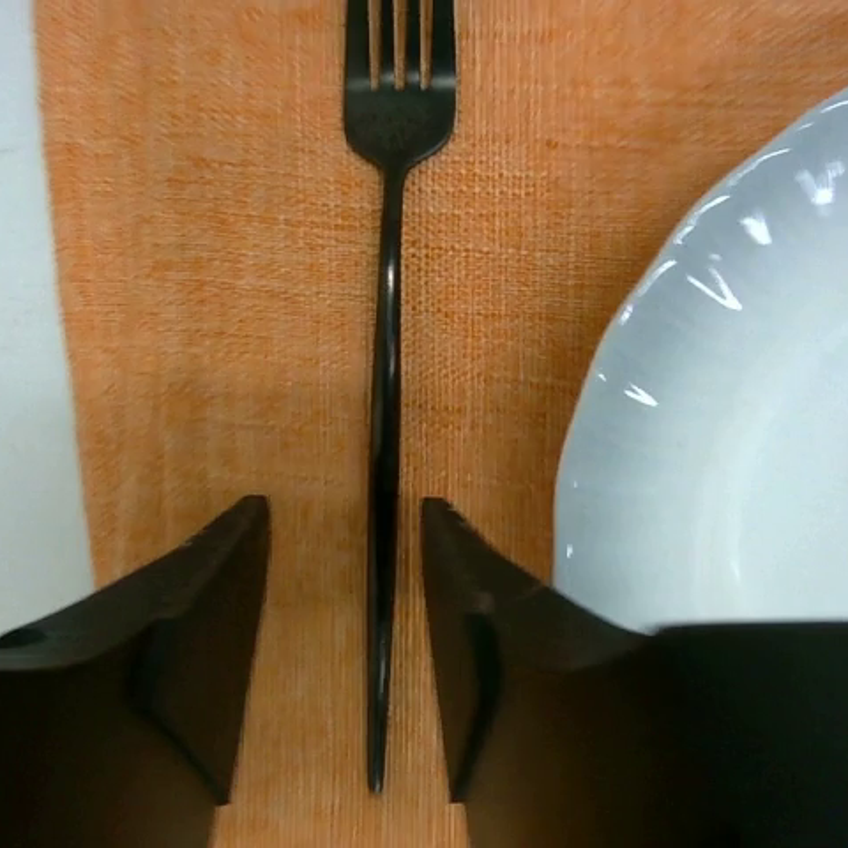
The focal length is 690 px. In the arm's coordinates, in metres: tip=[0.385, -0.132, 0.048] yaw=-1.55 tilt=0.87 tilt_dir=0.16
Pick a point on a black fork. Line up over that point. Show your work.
Black fork: at (398, 119)
Going straight down, the gripper lands at: (371, 497)
Offset right in the image ≈ 0.008 m
Offset up in the image ≈ 0.090 m
Image right, in the arm's axes = (cos(yaw), sin(yaw)) = (cos(-1.55), sin(-1.55)) = (0.021, -1.000)
Image up, in the arm's axes = (-sin(yaw), cos(yaw)) = (1.000, 0.021)
Move = offset right · image right + offset up · image up = 0.008 · (0.021, -1.000) + 0.090 · (1.000, 0.021) = (0.090, -0.006) m
Goal = tip + move = (0.385, -0.132) + (0.090, -0.006) = (0.475, -0.138) m
Distance to move = √(0.090² + (-0.006)²) = 0.090 m
Lined up before moving (within 0.02 m)? 0.090 ≥ 0.02, so no
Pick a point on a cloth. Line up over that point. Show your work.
Cloth: at (218, 207)
Going straight down, the gripper lands at: (371, 497)
Offset right in the image ≈ -0.038 m
Offset up in the image ≈ 0.072 m
Image right, in the arm's axes = (cos(yaw), sin(yaw)) = (cos(-1.55), sin(-1.55)) = (0.021, -1.000)
Image up, in the arm's axes = (-sin(yaw), cos(yaw)) = (1.000, 0.021)
Move = offset right · image right + offset up · image up = -0.038 · (0.021, -1.000) + 0.072 · (1.000, 0.021) = (0.071, 0.040) m
Goal = tip + move = (0.385, -0.132) + (0.071, 0.040) = (0.456, -0.092) m
Distance to move = √(0.071² + 0.040²) = 0.081 m
Lined up before moving (within 0.02 m)? 0.081 ≥ 0.02, so no
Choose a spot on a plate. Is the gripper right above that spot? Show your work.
Plate: at (751, 472)
Going straight down, the gripper lands at: (371, 497)
Offset right in the image ≈ 0.083 m
Offset up in the image ≈ 0.008 m
Image right, in the arm's axes = (cos(yaw), sin(yaw)) = (cos(-1.55), sin(-1.55)) = (0.021, -1.000)
Image up, in the arm's axes = (-sin(yaw), cos(yaw)) = (1.000, 0.021)
Move = offset right · image right + offset up · image up = 0.083 · (0.021, -1.000) + 0.008 · (1.000, 0.021) = (0.010, -0.083) m
Goal = tip + move = (0.385, -0.132) + (0.010, -0.083) = (0.395, -0.215) m
Distance to move = √(0.010² + (-0.083)²) = 0.084 m
Lined up (within 0.02 m)? 0.084 ≥ 0.02, so no
